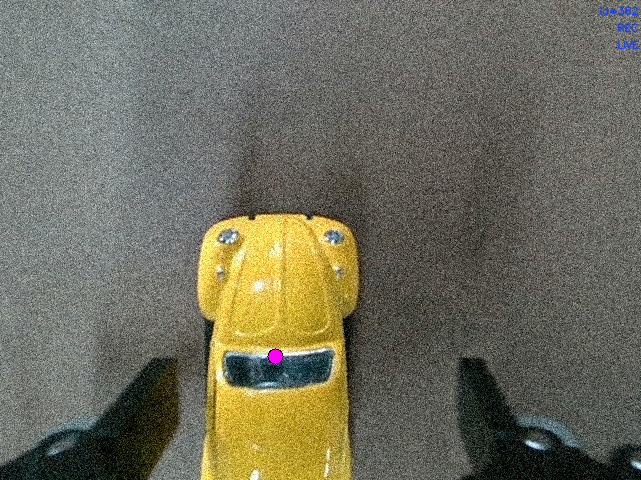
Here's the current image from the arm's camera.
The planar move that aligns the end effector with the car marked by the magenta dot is 9 mm to the left and 21 mm up.
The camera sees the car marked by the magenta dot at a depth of 127 mm.
